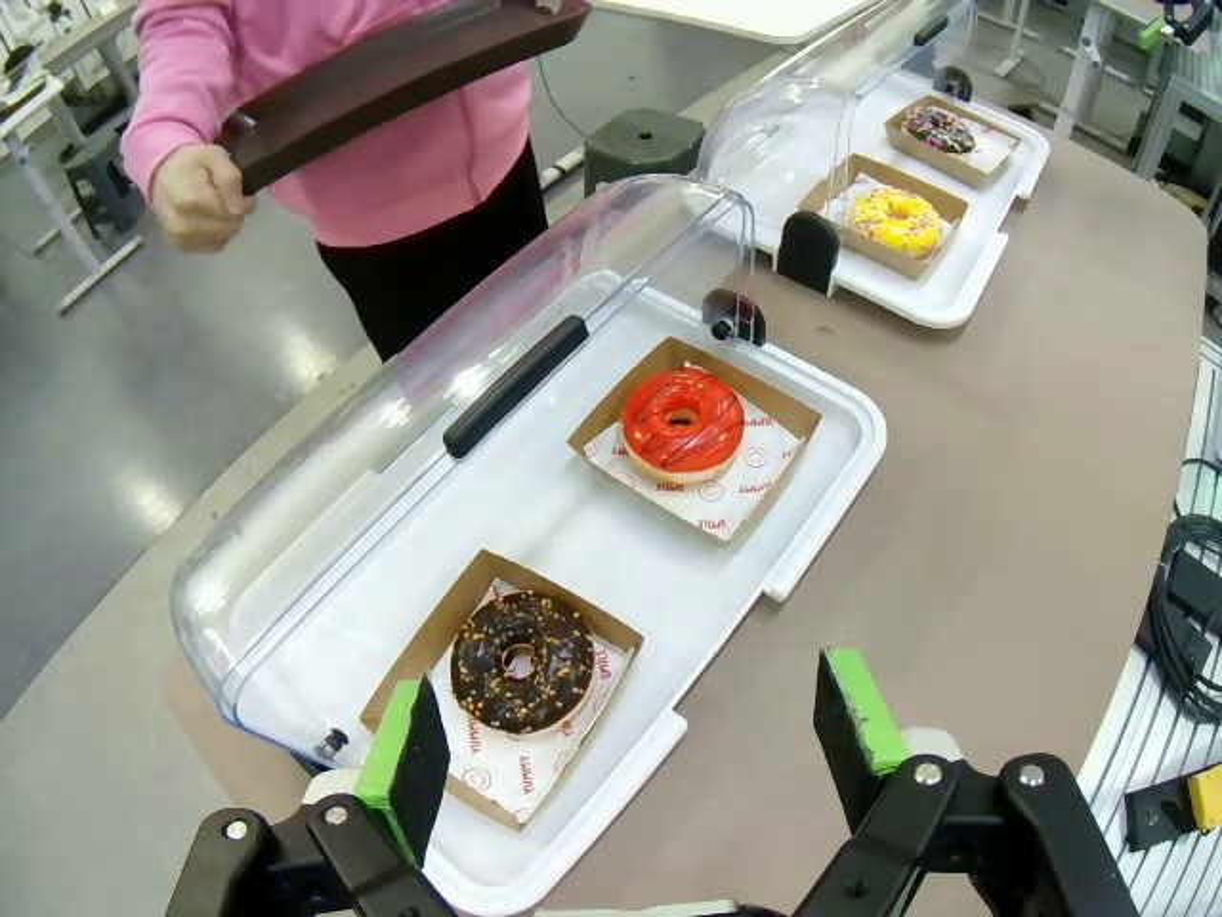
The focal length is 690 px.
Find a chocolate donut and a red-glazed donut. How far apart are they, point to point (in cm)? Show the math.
Chocolate donut: pixel (531, 621), depth ≈ 42.3 cm
Red-glazed donut: pixel (680, 419), depth ≈ 51.2 cm
Gap in the image plane ≈ 16.6 cm
Depth gap = 51.2 - 42.3 = 8.9 cm
Total distance = sqrt(gap in the image plane^2 + depth gap^2) = sqrt(16.6^2 + 8.9^2) = 18.8 cm
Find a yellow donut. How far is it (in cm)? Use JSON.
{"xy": [892, 218], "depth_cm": 60.4}
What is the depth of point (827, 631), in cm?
44.3
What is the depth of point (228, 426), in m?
1.82
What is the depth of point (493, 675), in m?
0.41
